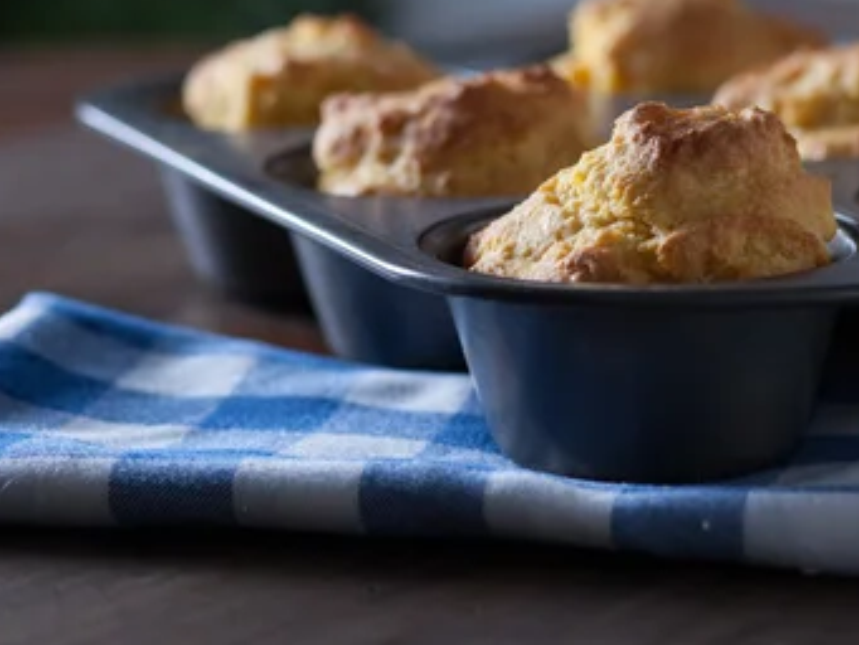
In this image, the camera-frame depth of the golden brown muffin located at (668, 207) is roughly 671 millimeters.
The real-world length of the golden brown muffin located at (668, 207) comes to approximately 72 millimeters.
